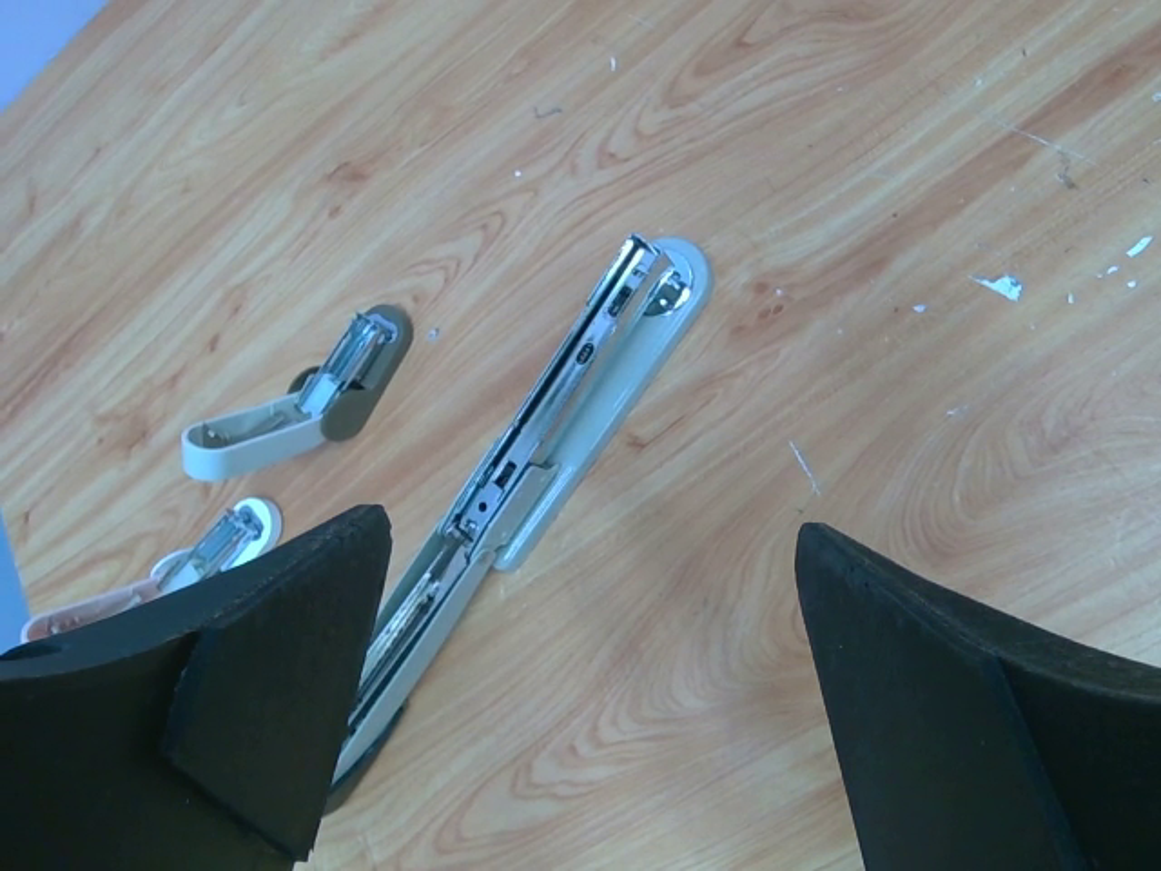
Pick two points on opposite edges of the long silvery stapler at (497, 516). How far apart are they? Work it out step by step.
True size ≈ 3.7 cm
Endpoints: (462, 493), (535, 542)
Size in pixels = √((535 − 462)² + (542 − 493)²) = 88 px
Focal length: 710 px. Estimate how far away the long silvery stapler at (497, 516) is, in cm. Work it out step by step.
Depth = focal length × true size ÷ size in pixels = 710 × 3.7 ÷ 88 = 29.9 cm
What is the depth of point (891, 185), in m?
0.268
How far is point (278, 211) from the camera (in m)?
0.373
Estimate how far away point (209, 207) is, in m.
0.391
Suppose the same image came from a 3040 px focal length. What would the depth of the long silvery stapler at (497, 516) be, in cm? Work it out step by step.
Depth = focal length × true size ÷ size in pixels = 3040 × 3.7 ÷ 88 = 127.8 cm
